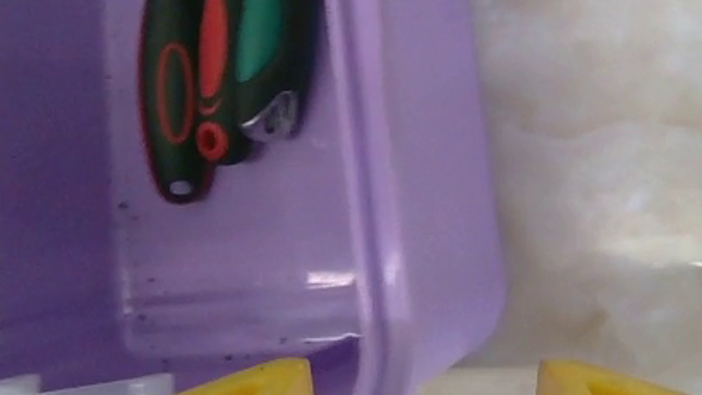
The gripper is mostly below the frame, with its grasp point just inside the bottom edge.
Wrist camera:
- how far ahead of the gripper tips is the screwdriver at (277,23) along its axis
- 11.2 centimeters.
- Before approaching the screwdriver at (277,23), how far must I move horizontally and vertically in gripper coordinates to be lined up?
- Left 4.0 centimeters; up 2.0 centimeters.
